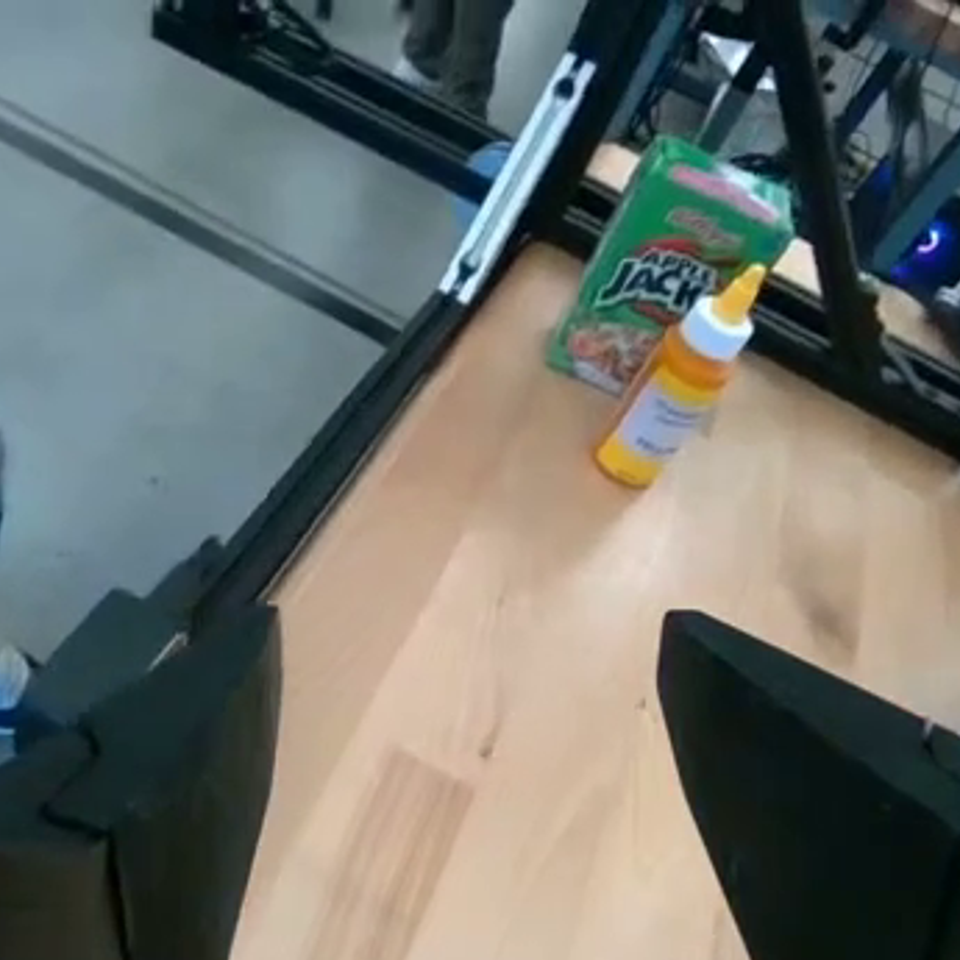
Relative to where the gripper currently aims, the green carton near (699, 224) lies 12.8 cm right and 2.7 cm up.
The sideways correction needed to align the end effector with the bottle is 11.3 cm right.
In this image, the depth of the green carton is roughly 41.5 cm.
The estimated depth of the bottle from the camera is 40.3 cm.
